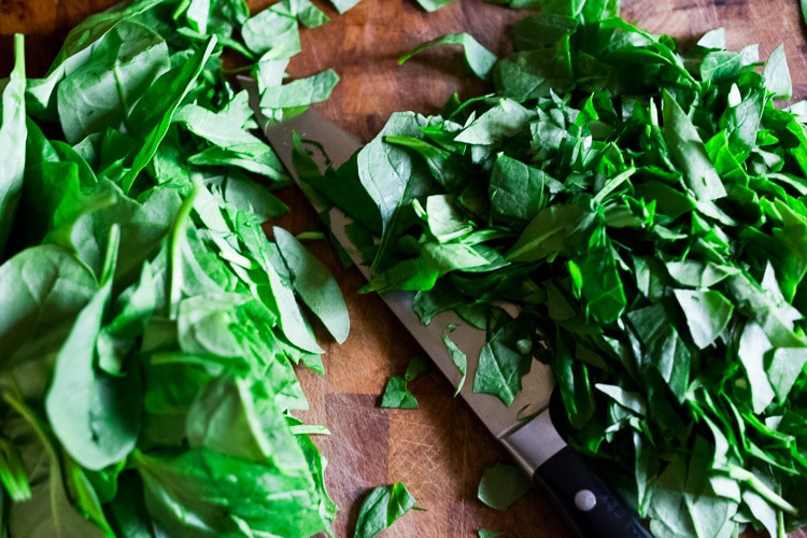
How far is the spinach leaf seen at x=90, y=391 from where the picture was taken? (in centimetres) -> 40.2cm.
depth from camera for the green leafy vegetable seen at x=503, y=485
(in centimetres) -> 49.4cm.
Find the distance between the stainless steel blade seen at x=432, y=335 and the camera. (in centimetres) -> 50.0cm.
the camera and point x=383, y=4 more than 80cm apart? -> No.
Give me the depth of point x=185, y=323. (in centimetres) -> 40.7cm.
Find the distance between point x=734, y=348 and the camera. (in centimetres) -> 45.2cm.
